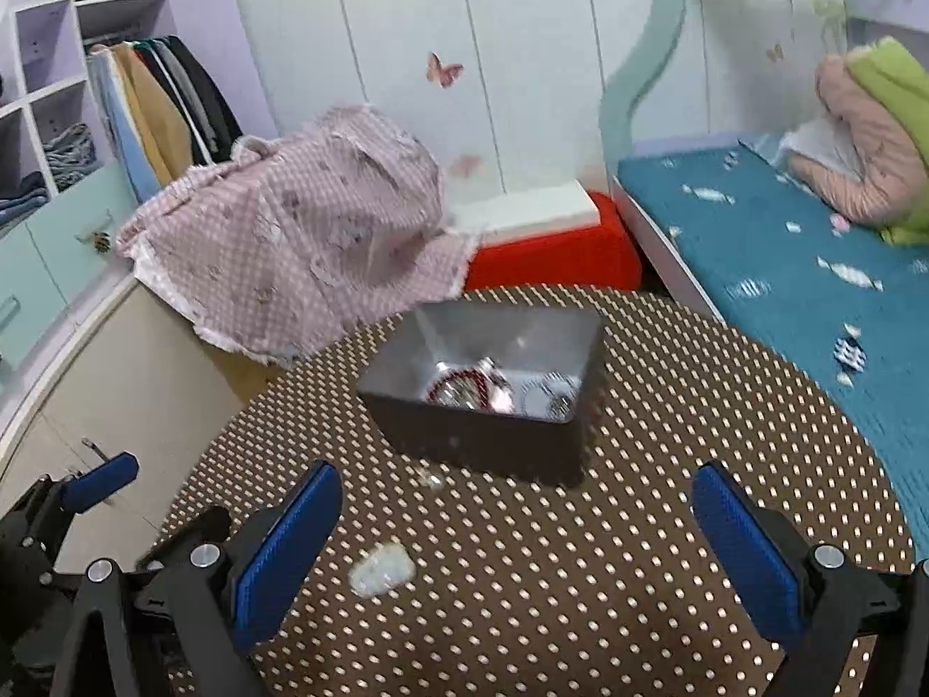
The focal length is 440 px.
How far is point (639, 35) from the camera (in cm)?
114.6
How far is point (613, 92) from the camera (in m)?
1.27
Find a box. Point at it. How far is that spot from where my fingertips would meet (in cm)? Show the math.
Where the fingertips would meet: pixel (519, 463), depth ≈ 12.9 cm
Box: pixel (488, 427), depth ≈ 23.6 cm
Ahead = object depth - fingertip depth = 23.6 - 12.9 = 10.7 cm
Right of the fingertips ≈ -1.6 cm
Down from the fingertips ≈ 0.9 cm
Distance = √(ahead² + right² + down²) = √(10.7² + (-1.6)² + 0.9²) = 10.9 cm
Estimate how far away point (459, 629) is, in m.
0.20
